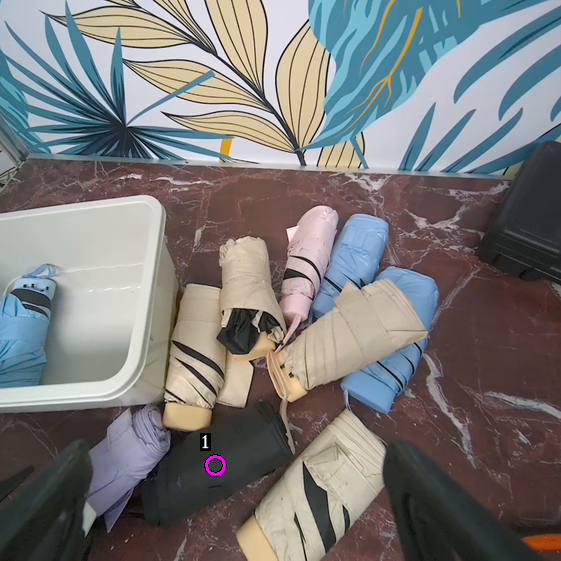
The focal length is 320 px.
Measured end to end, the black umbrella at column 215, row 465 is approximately 15.8 cm.
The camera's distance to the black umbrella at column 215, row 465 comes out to 30.9 cm.
